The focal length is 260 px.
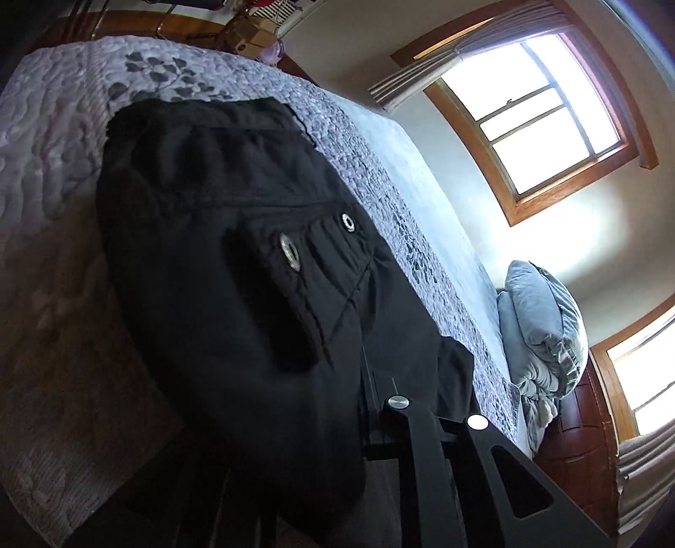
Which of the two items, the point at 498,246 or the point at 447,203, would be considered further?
the point at 498,246

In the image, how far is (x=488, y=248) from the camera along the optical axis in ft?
6.266

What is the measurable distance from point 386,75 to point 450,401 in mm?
2217

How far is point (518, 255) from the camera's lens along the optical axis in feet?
6.029

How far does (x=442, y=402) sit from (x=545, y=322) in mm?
1134

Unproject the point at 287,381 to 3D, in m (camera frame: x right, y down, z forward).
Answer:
(-0.018, 0.035, 0.090)

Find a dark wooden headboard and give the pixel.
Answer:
(581, 442)

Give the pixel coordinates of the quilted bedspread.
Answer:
(50, 168)

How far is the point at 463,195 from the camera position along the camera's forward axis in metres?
1.801

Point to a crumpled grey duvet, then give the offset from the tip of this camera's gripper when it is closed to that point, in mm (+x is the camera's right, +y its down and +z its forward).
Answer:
(544, 329), offset (948, 159, 763)

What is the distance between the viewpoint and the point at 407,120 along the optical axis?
5.460 feet

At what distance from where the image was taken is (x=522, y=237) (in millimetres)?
1762

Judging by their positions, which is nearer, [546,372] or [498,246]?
[546,372]

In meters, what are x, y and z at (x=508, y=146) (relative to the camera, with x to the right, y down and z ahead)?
(1.413, -1.165, 1.552)

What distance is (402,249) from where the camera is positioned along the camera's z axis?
0.435 metres

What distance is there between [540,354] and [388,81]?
2.013 meters

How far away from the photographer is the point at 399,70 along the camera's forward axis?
1372 millimetres

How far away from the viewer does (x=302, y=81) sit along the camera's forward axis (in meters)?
0.494

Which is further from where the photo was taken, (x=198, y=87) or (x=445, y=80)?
(x=445, y=80)

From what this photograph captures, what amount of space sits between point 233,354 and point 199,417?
24 mm
